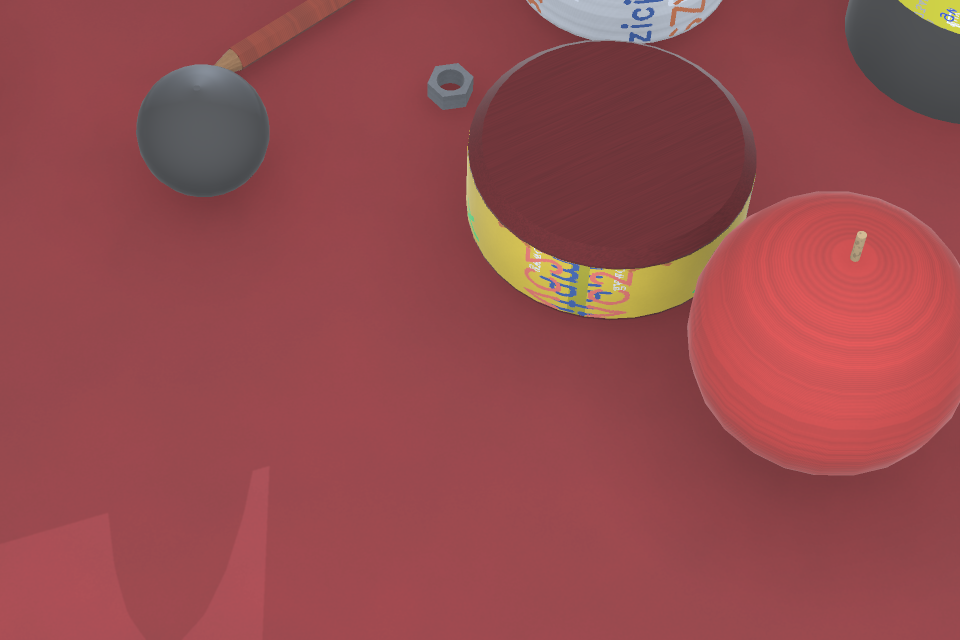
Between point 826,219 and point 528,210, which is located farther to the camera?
point 528,210

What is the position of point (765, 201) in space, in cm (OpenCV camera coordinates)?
(8.8, -3.7, 61.1)

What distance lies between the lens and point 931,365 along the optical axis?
1.669 feet

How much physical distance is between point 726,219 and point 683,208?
13mm

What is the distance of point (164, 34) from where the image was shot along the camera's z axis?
25.30 inches

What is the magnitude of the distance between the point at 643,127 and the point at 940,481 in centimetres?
13.3

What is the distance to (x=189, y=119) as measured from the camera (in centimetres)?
57.6

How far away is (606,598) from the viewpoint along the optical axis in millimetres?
535

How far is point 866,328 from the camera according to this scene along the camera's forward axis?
50.4 centimetres

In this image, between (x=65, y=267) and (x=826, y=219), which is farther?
(x=65, y=267)

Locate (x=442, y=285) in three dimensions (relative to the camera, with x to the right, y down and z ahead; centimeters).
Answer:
(-1.1, -1.0, 59.1)

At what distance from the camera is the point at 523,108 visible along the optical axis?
584 millimetres

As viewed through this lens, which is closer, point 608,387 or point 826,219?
point 826,219

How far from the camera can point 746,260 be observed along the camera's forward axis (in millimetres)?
520

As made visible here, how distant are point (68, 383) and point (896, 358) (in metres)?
0.234

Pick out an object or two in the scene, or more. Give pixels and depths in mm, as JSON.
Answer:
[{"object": "ball", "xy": [202, 130], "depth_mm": 576}]

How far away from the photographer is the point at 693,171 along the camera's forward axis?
57.2cm

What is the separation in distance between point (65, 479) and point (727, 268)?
0.192m
